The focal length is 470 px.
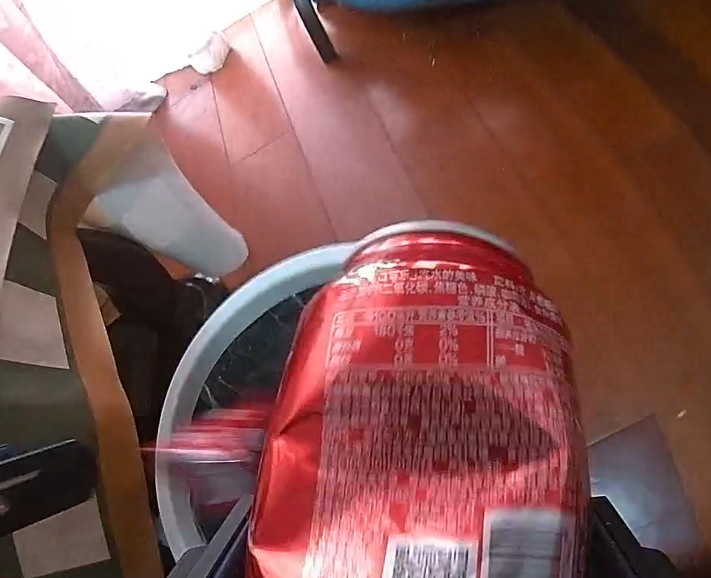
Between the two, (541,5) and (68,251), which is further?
(541,5)

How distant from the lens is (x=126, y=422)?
0.324 m

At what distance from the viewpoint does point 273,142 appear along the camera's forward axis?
72.3cm

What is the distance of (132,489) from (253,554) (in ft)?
0.943

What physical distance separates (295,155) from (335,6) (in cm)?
38.7

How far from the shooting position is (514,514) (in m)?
0.071

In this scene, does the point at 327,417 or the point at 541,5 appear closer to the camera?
the point at 327,417

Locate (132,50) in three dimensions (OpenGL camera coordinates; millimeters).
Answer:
(-477, 517, -811)

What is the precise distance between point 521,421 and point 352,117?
2.167 feet

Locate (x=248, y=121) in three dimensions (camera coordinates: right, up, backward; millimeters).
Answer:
(-191, 296, -769)

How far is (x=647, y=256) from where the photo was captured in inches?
17.72

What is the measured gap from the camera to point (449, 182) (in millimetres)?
574

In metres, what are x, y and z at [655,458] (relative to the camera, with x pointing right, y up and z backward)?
(0.301, -0.162, -0.378)

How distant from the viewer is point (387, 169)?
617 millimetres

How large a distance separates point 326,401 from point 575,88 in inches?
25.10

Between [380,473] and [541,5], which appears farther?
[541,5]

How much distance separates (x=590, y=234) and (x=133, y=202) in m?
0.520

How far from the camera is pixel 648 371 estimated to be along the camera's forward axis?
1.347 feet

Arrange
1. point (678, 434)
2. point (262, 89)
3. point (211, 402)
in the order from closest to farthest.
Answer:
point (211, 402), point (678, 434), point (262, 89)

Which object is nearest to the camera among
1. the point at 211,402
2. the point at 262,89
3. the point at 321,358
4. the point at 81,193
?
the point at 321,358

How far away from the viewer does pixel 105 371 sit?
1.120 feet

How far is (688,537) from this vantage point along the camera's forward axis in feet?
1.091

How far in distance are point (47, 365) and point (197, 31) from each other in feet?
2.571
